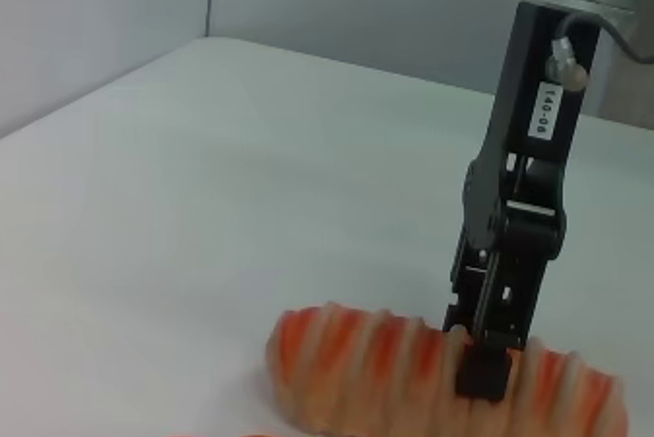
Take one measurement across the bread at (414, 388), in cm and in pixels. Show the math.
Actual size ≈ 13.7 cm
Opposite edges: (268, 362), (627, 427)
Apparent size = √((627 − 268)² + (427 − 362)²) = 365 px
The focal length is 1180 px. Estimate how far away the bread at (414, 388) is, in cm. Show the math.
Distance = focal length × actual size ÷ apparent size = 1180 × 13.7 ÷ 365 = 44.3 cm
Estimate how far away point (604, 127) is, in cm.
81.8
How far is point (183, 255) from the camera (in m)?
0.569
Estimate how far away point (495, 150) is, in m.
0.416
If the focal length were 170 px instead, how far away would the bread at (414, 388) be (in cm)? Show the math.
Distance = focal length × actual size ÷ apparent size = 170 × 13.7 ÷ 365 = 6.4 cm
